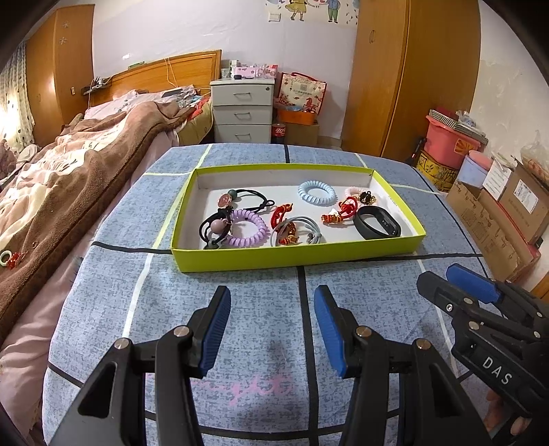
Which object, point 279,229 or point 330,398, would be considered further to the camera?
point 279,229

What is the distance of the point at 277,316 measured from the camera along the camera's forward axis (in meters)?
0.17

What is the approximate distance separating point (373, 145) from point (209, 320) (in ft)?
4.19

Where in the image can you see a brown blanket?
[69, 178]

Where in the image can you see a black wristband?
(376,222)

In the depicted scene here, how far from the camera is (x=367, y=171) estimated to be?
0.30 m

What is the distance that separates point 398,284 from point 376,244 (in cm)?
5.2

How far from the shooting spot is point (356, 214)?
24.2 cm

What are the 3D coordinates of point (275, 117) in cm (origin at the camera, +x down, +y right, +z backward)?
(-88.5, 3.4, -139.4)

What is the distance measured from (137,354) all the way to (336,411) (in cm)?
13.6

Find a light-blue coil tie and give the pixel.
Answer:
(316, 193)

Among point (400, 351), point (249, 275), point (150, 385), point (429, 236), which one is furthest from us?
point (429, 236)

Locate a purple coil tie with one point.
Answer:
[248, 228]

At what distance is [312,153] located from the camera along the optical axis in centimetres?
38.6

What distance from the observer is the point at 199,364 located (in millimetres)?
62

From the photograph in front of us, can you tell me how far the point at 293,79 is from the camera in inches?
48.86

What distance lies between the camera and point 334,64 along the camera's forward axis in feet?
4.00

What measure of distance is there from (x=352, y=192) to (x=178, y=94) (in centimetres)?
148.4

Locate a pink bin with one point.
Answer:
[450, 140]

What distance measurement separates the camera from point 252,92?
3.466 feet

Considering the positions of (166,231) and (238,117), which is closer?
(166,231)

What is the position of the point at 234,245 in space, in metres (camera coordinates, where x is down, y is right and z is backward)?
(0.009, -0.037, -0.212)

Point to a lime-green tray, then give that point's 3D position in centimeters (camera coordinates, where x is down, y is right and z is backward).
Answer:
(295, 255), at (1.8, 2.2, -18.8)
